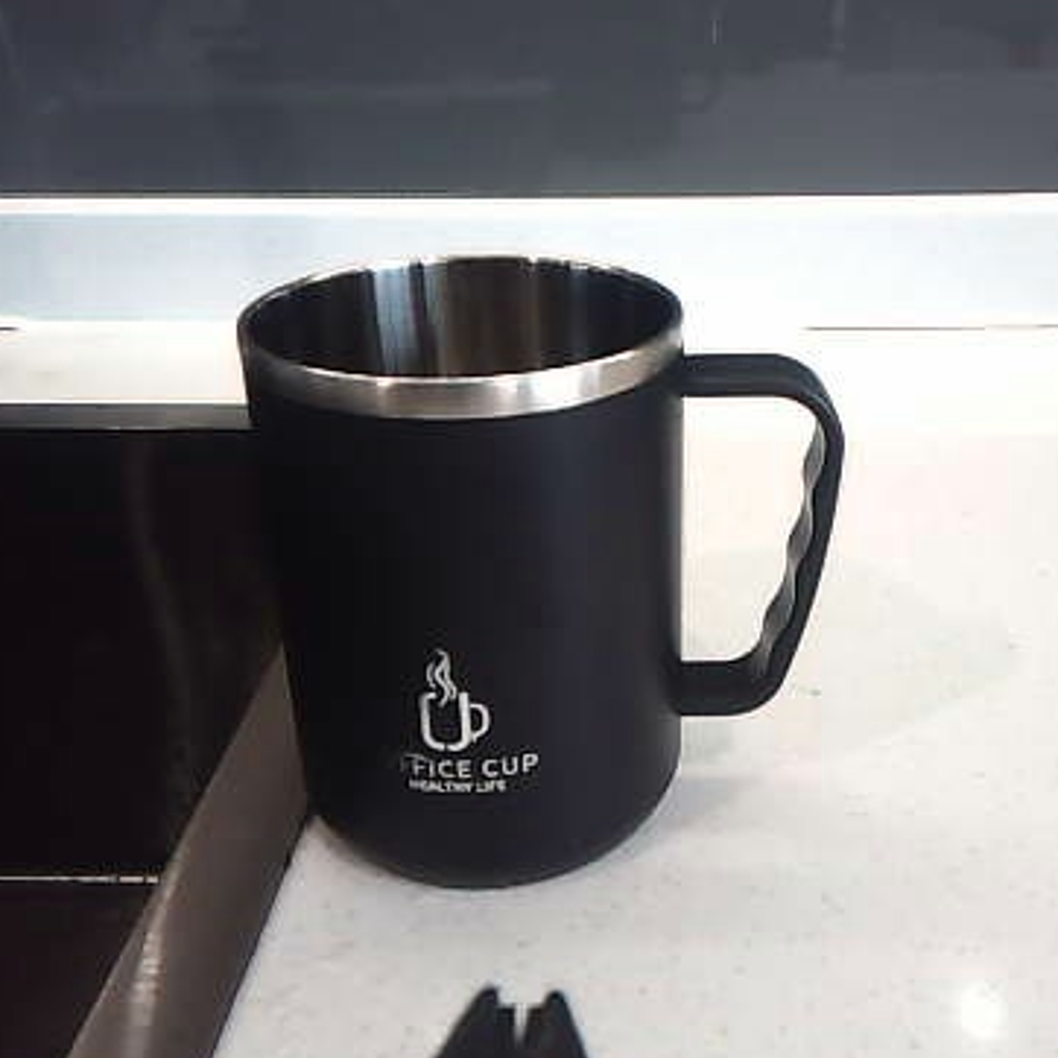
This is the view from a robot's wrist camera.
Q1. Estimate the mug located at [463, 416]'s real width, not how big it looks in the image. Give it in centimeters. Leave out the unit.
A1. 10.8

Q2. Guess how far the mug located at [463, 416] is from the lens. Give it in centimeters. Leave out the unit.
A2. 21.8

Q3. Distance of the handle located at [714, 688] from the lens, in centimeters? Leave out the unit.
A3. 28.2

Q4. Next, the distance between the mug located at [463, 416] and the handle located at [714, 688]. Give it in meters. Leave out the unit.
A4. 0.093

